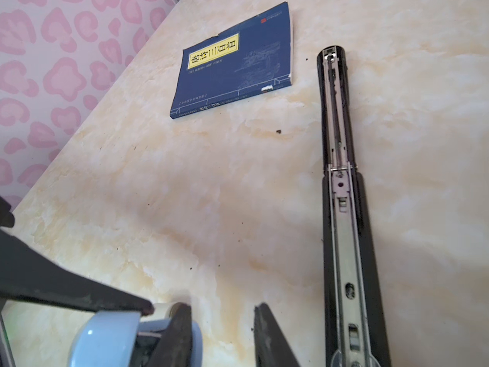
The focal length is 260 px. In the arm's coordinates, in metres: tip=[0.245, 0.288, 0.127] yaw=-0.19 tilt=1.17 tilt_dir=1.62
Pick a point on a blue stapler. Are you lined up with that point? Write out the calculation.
Blue stapler: at (98, 355)
Where the gripper would land if it went straight down: (303, 345)
Error right in the picture ≈ -0.025 m
Error up in the picture ≈ -0.011 m
Picture right, in the arm's axes = (cos(yaw), sin(yaw)) = (cos(-0.19), sin(-0.19)) = (0.982, -0.189)
Picture up, in the arm's axes = (-sin(yaw), cos(yaw)) = (0.189, 0.982)
Move = error right * picture right + error up * picture up = -0.025 * (0.982, -0.189) + (-0.011) * (0.189, 0.982) = (-0.027, -0.006) m
Goal = tip + move = (0.245, 0.288) + (-0.027, -0.006) = (0.218, 0.282) m
Length of the move = sqrt((-0.027)^2 + (-0.006)^2) = 0.028 m
Lined up (within 0.02 m)? 0.028 >= 0.02, so no
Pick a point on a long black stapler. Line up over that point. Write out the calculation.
Long black stapler: at (343, 219)
Where the gripper would land if it went straight down: (303, 345)
Error right in the picture ≈ 0.049 m
Error up in the picture ≈ 0.067 m
Picture right, in the arm's axes = (cos(yaw), sin(yaw)) = (cos(-0.19), sin(-0.19)) = (0.982, -0.189)
Picture up, in the arm's axes = (-sin(yaw), cos(yaw)) = (0.189, 0.982)
Move = error right * picture right + error up * picture up = 0.049 * (0.982, -0.189) + 0.067 * (0.189, 0.982) = (0.061, 0.057) m
Goal = tip + move = (0.245, 0.288) + (0.061, 0.057) = (0.306, 0.345) m
Length of the move = sqrt(0.061^2 + 0.057^2) = 0.083 m
Lined up already (within 0.02 m)? 0.083 >= 0.02, so no
